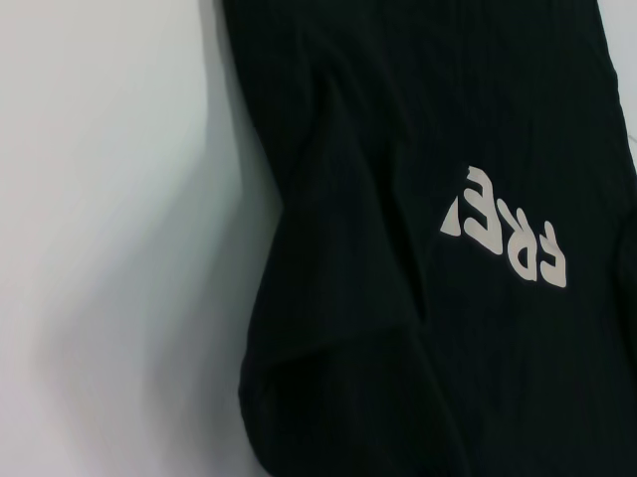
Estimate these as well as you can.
Query: Give me the range from the camera to the spot at (480, 438). I need it in centimeters. Roughly is fine. Number only.
Result: 27
Query: Where along the depth axis is the spot at (603, 393), counting from the camera in centimeters? Roughly is fine. Number only.
Result: 37
Query: Judge whether the spot at (63, 17) lies more than 9 cm away from the camera. True or false?
Result: True
Query: From the camera's point of view, which is nearer: the spot at (527, 360) or the spot at (350, 170)?
Result: spot at (350, 170)
Query: How far does the spot at (603, 393) sit from the spot at (63, 17) in centimeters? Roughly is fine. Number only.
Result: 35
